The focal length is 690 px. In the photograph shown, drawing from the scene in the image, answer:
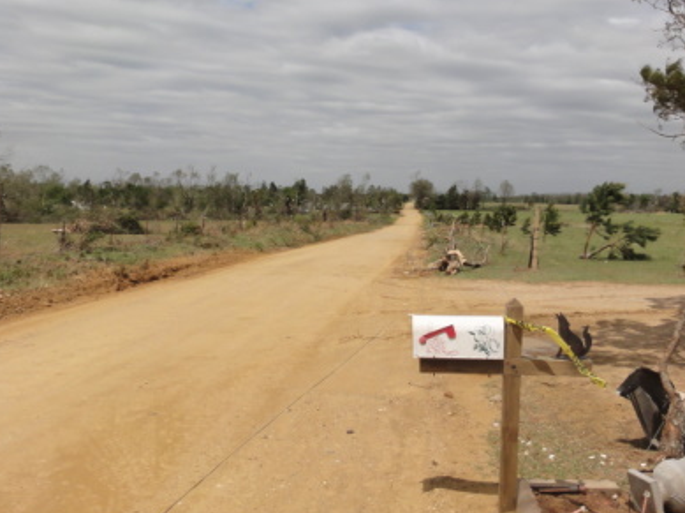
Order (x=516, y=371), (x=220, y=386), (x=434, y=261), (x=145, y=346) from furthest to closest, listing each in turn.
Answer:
(x=434, y=261), (x=145, y=346), (x=220, y=386), (x=516, y=371)

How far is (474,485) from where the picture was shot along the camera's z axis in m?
5.00

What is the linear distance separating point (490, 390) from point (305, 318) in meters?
4.38

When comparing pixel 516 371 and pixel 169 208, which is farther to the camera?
pixel 169 208

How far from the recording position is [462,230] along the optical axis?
97.0 feet

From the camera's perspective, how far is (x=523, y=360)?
4233 millimetres

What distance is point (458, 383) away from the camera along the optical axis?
7882mm

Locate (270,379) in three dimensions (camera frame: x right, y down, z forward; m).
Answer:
(-0.79, 1.35, 7.65)

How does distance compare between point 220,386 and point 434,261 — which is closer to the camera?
point 220,386

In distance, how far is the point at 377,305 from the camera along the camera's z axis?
13.0 meters

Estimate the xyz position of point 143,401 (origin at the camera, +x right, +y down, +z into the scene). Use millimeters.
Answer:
(-1917, 1386, 6727)

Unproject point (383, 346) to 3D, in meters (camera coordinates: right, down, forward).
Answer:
(0.56, 1.23, 9.52)

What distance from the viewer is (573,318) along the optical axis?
1224 cm

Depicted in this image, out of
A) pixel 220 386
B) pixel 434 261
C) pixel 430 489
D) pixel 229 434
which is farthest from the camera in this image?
pixel 434 261

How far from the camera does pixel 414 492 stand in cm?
493

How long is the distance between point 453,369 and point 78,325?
24.5 feet

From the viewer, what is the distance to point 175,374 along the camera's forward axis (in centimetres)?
765

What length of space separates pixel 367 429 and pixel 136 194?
41530mm

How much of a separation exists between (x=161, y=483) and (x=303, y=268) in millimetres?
13903

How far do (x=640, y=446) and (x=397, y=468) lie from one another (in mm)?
2123

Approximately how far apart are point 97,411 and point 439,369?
3620 mm

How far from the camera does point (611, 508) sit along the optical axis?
446 cm

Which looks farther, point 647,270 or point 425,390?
point 647,270
